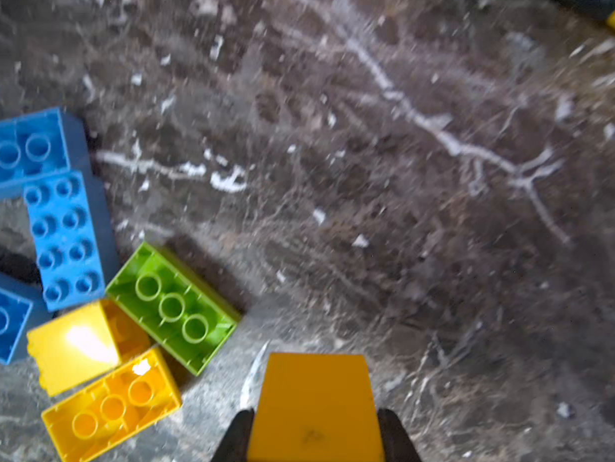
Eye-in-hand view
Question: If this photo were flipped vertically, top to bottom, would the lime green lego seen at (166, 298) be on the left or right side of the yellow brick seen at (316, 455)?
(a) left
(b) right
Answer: (a) left

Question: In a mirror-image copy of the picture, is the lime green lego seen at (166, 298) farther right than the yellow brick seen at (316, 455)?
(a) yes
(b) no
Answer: (a) yes

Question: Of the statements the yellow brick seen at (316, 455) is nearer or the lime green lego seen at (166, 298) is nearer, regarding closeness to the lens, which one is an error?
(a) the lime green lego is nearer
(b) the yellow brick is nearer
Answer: (a) the lime green lego is nearer

